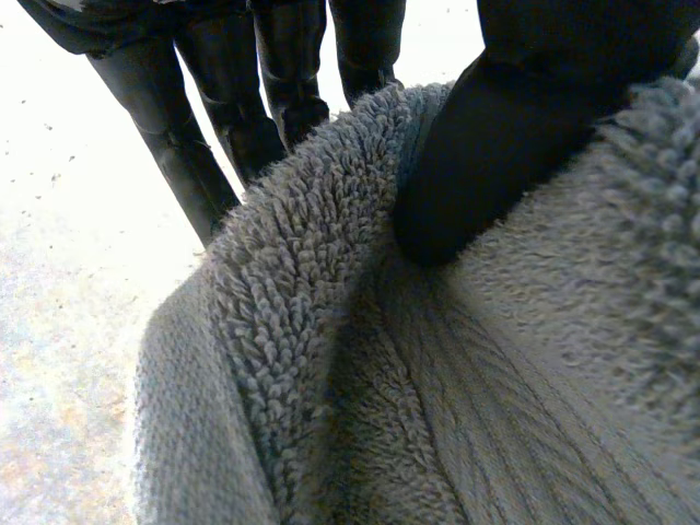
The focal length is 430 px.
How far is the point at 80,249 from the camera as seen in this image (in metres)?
0.650

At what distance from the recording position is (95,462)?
0.591 m

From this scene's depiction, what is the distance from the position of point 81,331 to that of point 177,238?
19.4 centimetres

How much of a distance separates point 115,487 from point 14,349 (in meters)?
0.239

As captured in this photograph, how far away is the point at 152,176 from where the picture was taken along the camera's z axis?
70.7 centimetres

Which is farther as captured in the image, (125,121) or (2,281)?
(125,121)

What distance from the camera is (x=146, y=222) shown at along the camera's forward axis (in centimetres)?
68.6

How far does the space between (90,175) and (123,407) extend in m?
0.365

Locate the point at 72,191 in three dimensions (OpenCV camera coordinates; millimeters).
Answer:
(-435, -116, 666)

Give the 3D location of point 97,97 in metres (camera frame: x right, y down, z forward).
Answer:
(-0.423, -0.282, 0.711)

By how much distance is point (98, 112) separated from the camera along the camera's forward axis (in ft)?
2.317

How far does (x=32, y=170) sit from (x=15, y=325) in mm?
240

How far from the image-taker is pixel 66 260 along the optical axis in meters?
0.641

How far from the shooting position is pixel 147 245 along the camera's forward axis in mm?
679

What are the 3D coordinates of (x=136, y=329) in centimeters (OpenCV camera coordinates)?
(-32.5, 9.6, 64.6)

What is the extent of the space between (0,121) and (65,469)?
53.1 centimetres

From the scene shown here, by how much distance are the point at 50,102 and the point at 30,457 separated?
53.9 centimetres

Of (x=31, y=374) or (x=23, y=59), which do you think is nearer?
(x=31, y=374)

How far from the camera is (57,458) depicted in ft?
1.902

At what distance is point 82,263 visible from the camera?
64.6 cm
